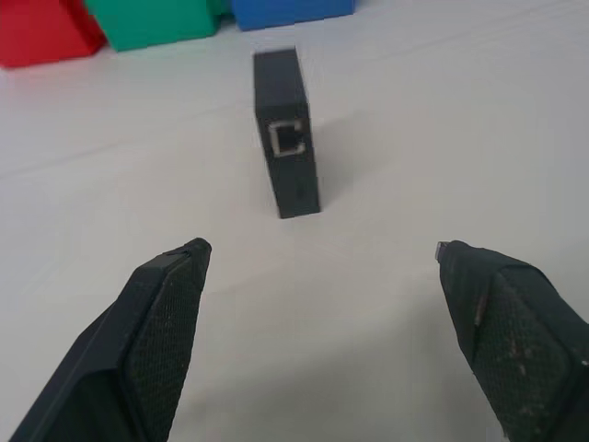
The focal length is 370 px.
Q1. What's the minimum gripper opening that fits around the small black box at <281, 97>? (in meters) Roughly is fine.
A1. Roughly 0.02 meters

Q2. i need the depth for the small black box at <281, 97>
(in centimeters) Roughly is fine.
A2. Roughly 13 centimeters

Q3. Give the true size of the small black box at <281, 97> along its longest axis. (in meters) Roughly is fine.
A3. Roughly 0.07 meters

